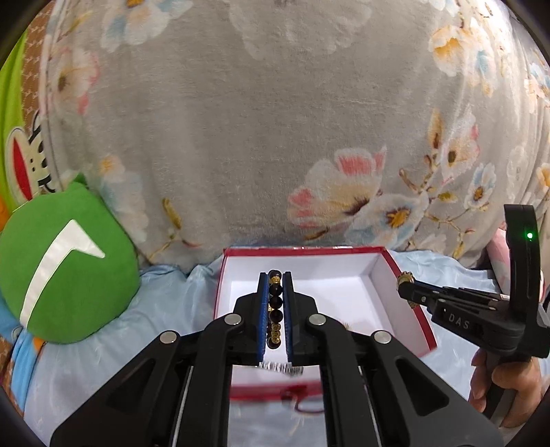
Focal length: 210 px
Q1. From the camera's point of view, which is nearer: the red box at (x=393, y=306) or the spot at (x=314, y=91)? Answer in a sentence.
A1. Of the two, the red box at (x=393, y=306) and the spot at (x=314, y=91), the one nearest the camera is the spot at (x=314, y=91).

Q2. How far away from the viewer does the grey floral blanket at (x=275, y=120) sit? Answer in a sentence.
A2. The grey floral blanket at (x=275, y=120) lies at roughly 28.6 cm from the camera.

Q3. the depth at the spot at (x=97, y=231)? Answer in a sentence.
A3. Measured from the camera, the spot at (x=97, y=231) is 30.2 cm away.

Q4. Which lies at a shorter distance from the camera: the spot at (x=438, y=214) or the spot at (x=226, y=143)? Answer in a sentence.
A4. Between the spot at (x=226, y=143) and the spot at (x=438, y=214), the nearer to the camera turns out to be the spot at (x=226, y=143).

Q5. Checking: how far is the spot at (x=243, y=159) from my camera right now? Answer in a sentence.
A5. The image puts the spot at (x=243, y=159) at a depth of 32.1 cm.

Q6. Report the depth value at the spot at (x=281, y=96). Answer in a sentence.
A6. The range from the camera to the spot at (x=281, y=96) is 26.2 cm.

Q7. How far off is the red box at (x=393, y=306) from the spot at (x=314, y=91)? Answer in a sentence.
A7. The distance separating the spot at (x=314, y=91) and the red box at (x=393, y=306) is roughly 40.6 cm.

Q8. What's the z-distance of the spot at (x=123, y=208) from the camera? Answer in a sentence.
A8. The z-distance from the camera to the spot at (x=123, y=208) is 33.2 cm.

